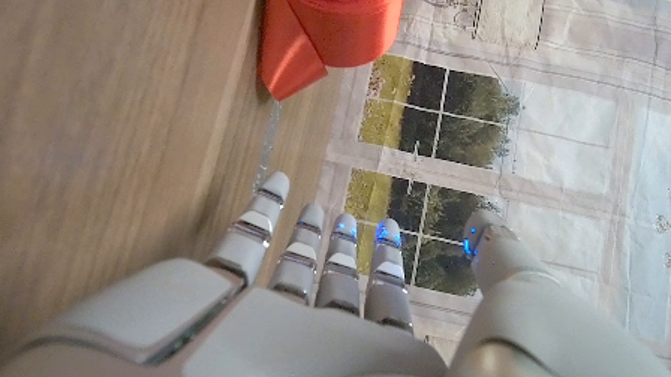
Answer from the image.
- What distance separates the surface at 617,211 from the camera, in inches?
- 19.4in.
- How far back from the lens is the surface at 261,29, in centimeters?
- 23.3cm.
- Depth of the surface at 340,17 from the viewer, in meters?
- 0.210m.
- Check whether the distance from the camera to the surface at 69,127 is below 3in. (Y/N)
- N.
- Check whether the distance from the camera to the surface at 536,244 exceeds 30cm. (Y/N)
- Y.
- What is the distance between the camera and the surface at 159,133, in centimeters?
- 15.2cm.
